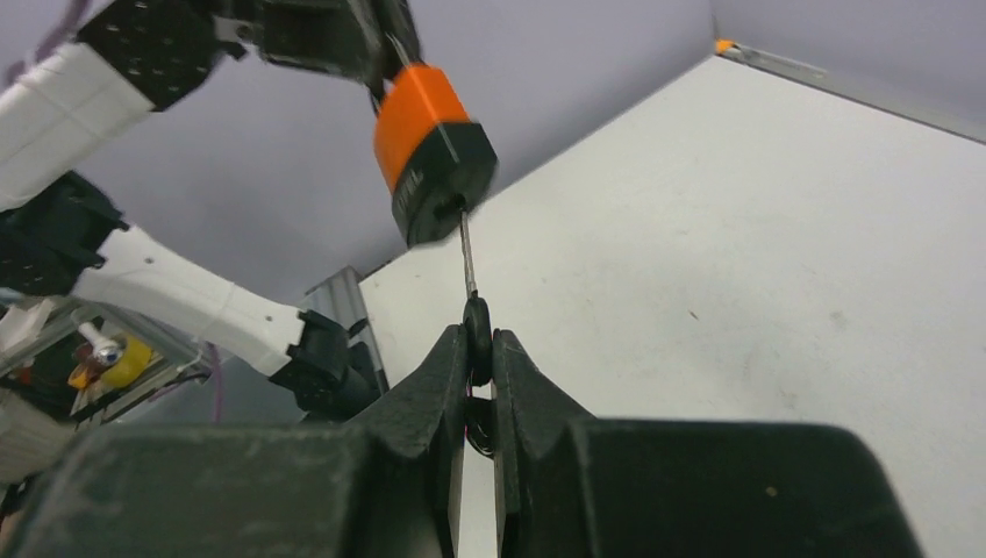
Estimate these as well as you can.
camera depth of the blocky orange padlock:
0.152 m
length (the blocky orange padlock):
0.067 m
